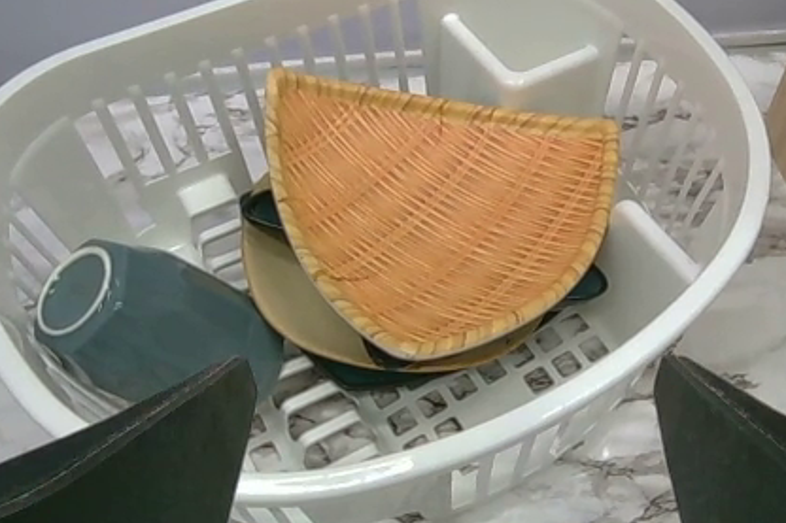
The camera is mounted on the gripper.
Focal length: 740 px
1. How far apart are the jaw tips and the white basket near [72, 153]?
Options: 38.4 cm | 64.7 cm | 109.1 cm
38.4 cm
